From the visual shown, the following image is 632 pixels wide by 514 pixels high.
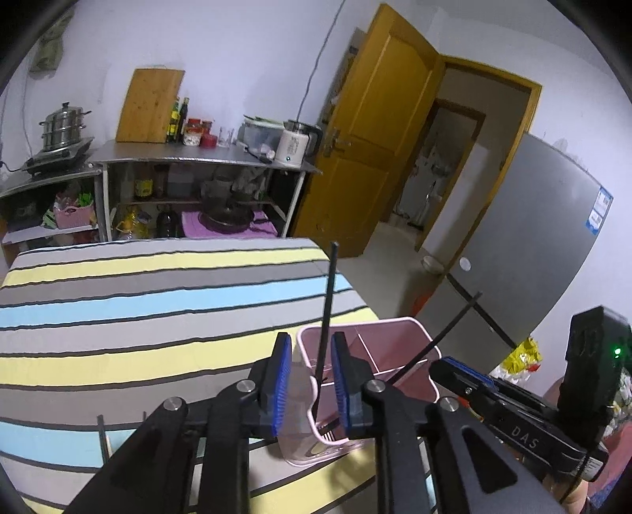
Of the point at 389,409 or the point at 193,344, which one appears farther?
the point at 193,344

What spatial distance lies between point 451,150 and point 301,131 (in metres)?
2.889

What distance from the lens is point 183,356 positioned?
0.880 feet

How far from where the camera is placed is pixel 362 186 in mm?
1646

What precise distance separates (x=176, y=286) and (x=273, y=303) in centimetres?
16.8

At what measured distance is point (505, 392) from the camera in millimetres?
142

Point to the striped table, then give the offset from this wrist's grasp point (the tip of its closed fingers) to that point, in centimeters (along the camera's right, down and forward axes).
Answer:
(138,312), offset (-25.4, 1.9, 15.5)

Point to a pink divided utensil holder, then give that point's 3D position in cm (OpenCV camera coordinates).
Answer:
(399, 340), at (10.0, 7.4, 26.2)

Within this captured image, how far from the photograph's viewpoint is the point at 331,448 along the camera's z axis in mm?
174

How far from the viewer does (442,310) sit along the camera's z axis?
3.378 feet

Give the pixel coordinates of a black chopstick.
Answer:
(327, 301)

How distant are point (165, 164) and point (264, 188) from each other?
0.656 metres

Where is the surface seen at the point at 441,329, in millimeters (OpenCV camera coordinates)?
(623, 257, 1035)

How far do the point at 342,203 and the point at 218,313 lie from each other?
147.6cm

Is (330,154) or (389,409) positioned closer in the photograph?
(389,409)

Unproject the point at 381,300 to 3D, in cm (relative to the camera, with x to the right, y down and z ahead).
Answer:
(52.8, 18.4, 180.3)

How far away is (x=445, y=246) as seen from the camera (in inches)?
103.34

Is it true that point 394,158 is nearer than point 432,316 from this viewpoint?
No

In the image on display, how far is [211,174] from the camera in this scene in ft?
4.298

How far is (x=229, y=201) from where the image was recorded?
1320 millimetres
